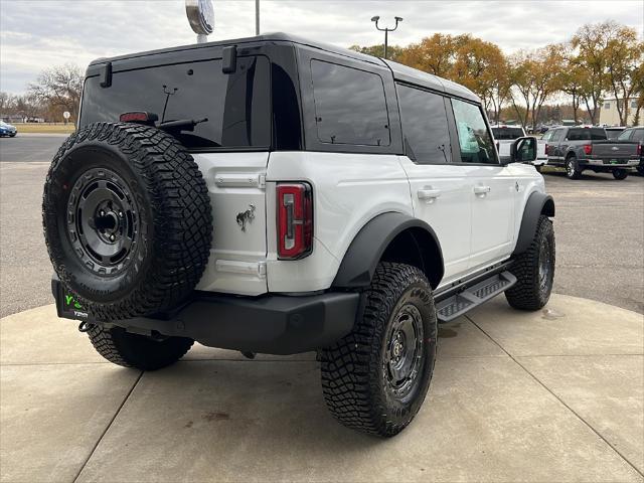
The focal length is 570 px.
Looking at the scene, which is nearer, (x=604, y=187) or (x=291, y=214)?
(x=291, y=214)

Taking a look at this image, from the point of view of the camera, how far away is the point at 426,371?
130 inches

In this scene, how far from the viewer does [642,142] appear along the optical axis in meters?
20.5

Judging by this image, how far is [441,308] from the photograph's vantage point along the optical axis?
3986 mm

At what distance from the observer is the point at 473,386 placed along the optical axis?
374cm

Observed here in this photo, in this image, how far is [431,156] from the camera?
12.4ft

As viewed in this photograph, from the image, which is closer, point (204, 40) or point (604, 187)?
point (204, 40)

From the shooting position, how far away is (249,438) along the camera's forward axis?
3.11m

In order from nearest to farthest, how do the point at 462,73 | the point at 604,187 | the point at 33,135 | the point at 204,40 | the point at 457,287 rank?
the point at 204,40
the point at 457,287
the point at 604,187
the point at 462,73
the point at 33,135

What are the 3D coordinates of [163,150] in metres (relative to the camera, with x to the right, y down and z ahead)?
(-0.69, -0.40, 2.48)

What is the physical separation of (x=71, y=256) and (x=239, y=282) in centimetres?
82

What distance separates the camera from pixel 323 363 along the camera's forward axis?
2.88 m

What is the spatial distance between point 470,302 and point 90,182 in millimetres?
2775

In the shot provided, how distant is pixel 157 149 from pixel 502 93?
2107 inches

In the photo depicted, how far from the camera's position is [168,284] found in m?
2.45

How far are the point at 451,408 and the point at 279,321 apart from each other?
1.51 m

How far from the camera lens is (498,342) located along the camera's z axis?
461cm

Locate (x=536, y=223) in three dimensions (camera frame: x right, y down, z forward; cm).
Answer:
(197, -16, 519)

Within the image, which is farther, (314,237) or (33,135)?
(33,135)

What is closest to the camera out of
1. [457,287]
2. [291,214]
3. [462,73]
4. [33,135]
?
[291,214]

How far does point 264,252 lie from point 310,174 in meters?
0.41

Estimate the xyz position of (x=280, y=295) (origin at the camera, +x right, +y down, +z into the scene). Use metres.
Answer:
(-0.19, 0.25, 2.60)

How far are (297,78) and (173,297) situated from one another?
1146mm
